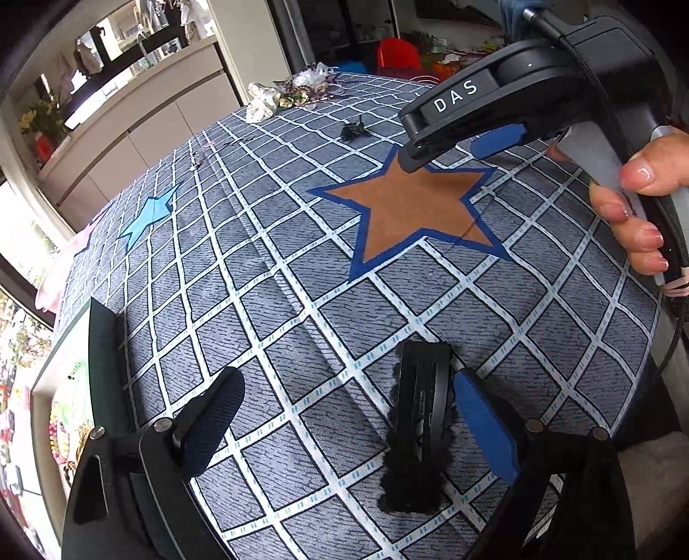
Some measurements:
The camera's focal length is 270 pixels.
(1) I'd like the distance from the camera to the hair clip seen at (420,427).
Solution: 4.1 inches.
(2) what is distance of the tablecloth seen at (276,302) to the camera
Solution: 6.2 inches.
(3) What's the depth to point (234,487)?
Solution: 4.0 inches.
(4) Estimate depth: point (475,362).
Solution: 4.6 inches.
(5) What's the difference between how far point (328,395) is and how far point (496,463) is from the camera?
Solution: 2.3 inches.
(6) which one is more distant point (225,457) or point (520,193)
Solution: Point (520,193).
